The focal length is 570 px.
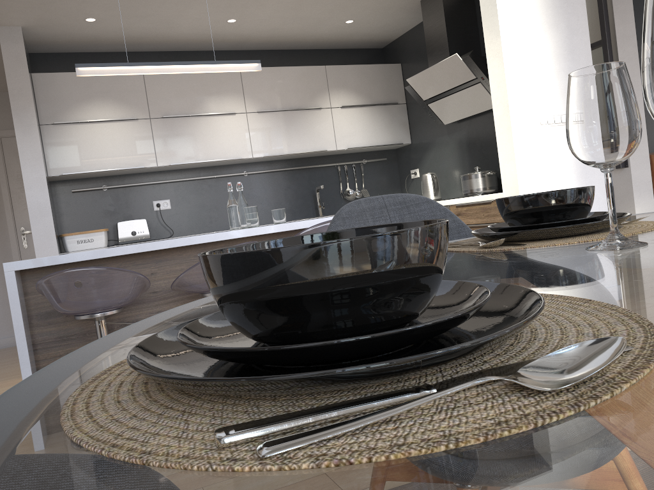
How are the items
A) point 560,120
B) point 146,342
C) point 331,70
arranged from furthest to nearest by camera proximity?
point 331,70
point 560,120
point 146,342

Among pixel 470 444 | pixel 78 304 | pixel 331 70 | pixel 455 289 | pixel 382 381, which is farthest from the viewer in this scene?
pixel 331 70

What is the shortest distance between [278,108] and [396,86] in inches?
49.9

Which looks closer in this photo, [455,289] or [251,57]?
[455,289]

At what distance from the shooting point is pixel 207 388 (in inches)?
10.4

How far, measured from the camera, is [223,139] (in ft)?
16.1

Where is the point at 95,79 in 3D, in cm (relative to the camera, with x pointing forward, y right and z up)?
(451, -184, 132)

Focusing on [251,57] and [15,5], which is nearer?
[15,5]

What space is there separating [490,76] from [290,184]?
2378 mm

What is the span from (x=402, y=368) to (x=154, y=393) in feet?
0.50

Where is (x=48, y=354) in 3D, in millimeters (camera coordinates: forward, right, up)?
(2674, -1316, -517)

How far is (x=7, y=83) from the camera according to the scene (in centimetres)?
402

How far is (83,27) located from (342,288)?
4.65 m

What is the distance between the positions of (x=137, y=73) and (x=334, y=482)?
3.17 m

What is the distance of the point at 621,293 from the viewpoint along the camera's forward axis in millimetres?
426

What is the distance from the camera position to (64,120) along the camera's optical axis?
442cm

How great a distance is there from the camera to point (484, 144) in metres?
4.67

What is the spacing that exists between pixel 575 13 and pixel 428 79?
1.22m

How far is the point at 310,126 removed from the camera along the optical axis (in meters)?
5.22

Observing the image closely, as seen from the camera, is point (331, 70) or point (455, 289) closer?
point (455, 289)

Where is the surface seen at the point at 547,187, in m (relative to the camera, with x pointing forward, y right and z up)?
(3.63, 1.41, 0.37)

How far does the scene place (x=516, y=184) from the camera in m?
3.55

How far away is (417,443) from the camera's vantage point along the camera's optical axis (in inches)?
8.2
